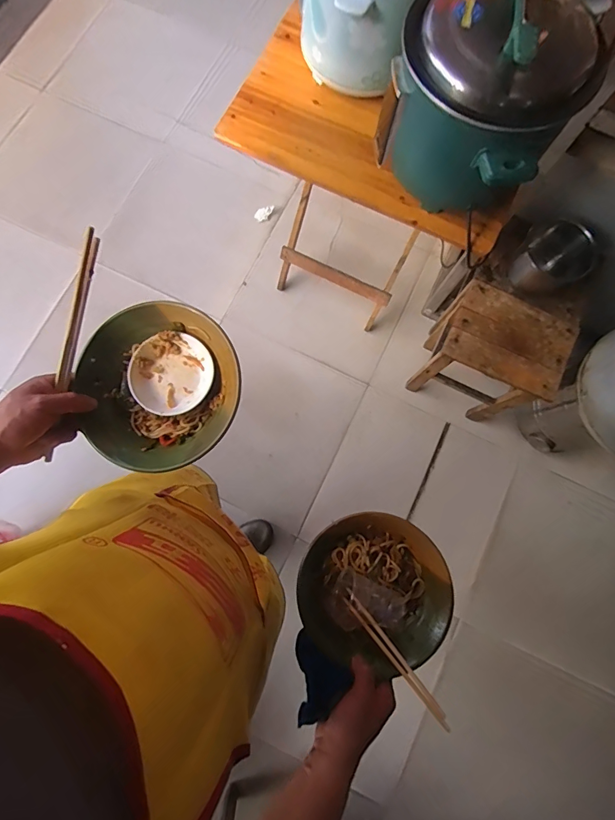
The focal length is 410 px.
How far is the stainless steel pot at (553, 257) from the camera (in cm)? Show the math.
Edge pixels: (507, 278), (597, 242)
Physical size ≈ 25.5 cm
Size in the image = √((597 - 507)² + (278 - 242)²) = 97 px
Distance = focal length · physical size / size in the image = 410 · 25.5 / 97 = 107.8 cm
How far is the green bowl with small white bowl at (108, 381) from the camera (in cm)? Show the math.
Edge pixels: (156, 300), (156, 473)
Physical size ≈ 20.1 cm
Size in the image = 473 - 300 = 173 px
Distance = focal length · physical size / size in the image = 410 · 20.1 / 173 = 47.6 cm
